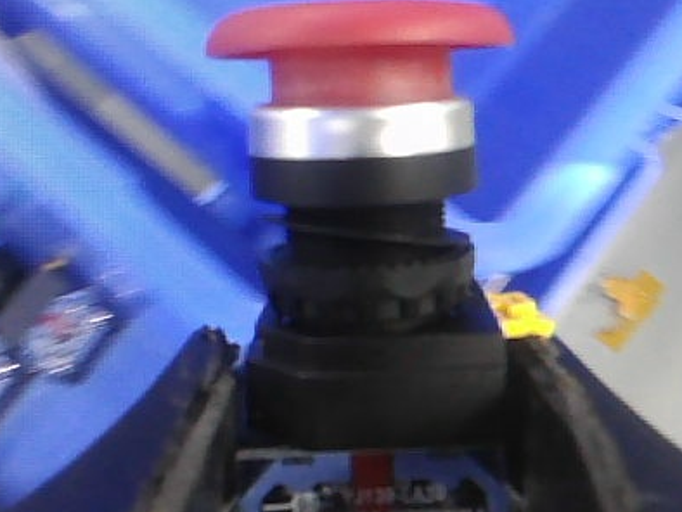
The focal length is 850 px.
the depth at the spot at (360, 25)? Approx. 9.5 cm.
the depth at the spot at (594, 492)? Approx. 8.2 cm.
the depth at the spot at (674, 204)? Approx. 129.1 cm.
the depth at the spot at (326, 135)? Approx. 10.1 cm.
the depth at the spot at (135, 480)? Approx. 8.0 cm.
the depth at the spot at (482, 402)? Approx. 10.5 cm.
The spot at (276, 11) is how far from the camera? Approx. 9.7 cm.
